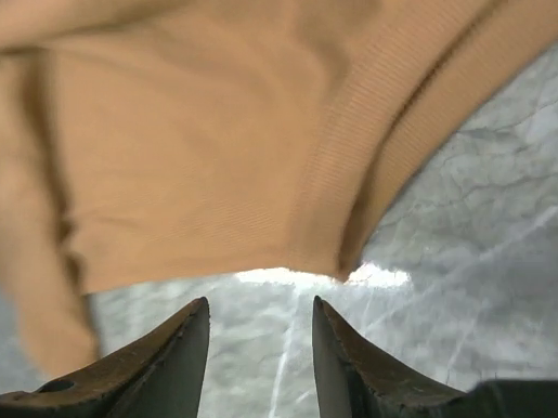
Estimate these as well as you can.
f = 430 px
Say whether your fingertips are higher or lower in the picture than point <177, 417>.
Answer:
higher
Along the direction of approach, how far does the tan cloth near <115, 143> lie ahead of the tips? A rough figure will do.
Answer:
~12 centimetres
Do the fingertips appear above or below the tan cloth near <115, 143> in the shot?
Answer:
below
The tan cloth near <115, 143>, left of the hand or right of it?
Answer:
left
